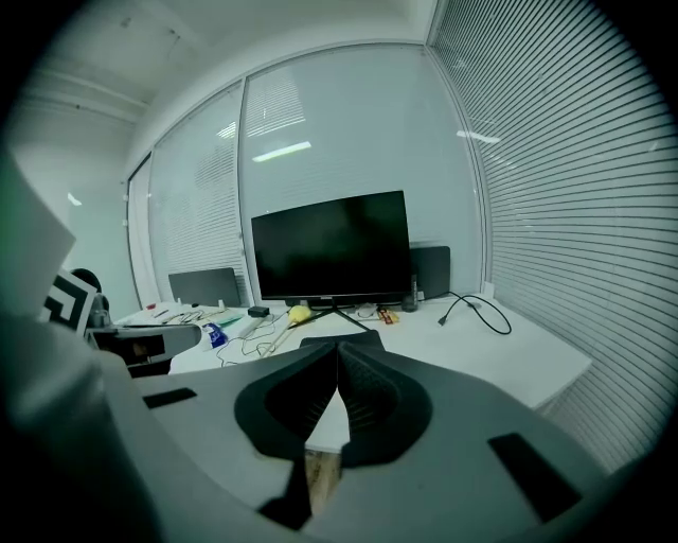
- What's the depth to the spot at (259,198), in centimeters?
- Estimated at 74.6 centimeters.
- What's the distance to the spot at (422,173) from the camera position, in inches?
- It's roughly 24.5 inches from the lens.
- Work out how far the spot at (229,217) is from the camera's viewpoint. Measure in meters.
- Close to 0.788 meters.
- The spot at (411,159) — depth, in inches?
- About 24.3 inches.
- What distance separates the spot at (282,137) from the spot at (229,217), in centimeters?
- They're about 53.3 centimeters apart.
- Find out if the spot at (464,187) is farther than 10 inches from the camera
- Yes
